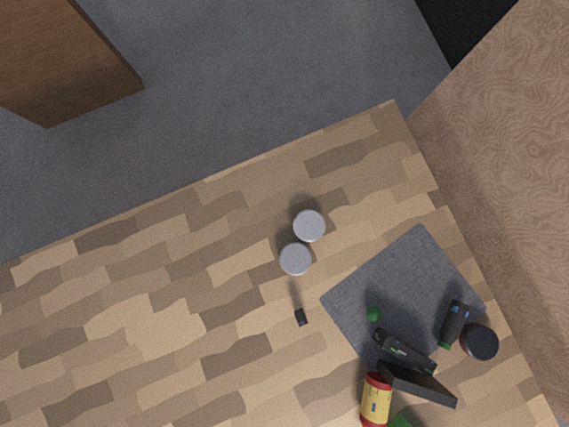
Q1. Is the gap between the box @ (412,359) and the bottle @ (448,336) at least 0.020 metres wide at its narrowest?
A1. yep

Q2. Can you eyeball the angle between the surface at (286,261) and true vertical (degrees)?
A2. 89°

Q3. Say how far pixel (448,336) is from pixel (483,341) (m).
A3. 0.087 metres

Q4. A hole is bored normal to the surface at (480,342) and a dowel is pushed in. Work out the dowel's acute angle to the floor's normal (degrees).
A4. 0°

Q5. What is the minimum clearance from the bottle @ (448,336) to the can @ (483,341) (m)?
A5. 0.013 metres

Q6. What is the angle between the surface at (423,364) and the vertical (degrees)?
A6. 89°

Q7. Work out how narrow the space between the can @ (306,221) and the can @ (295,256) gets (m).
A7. 0.008 metres

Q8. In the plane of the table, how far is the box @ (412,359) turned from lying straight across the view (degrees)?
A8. 30°

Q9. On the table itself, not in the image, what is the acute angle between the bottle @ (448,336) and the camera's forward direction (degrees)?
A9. 27°

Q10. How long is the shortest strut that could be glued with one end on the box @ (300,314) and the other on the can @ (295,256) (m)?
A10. 0.086 metres

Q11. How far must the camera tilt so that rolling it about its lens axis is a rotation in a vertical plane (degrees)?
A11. 84°

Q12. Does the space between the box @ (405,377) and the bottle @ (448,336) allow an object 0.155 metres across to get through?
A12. nope

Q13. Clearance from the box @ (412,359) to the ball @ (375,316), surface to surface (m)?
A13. 0.018 metres

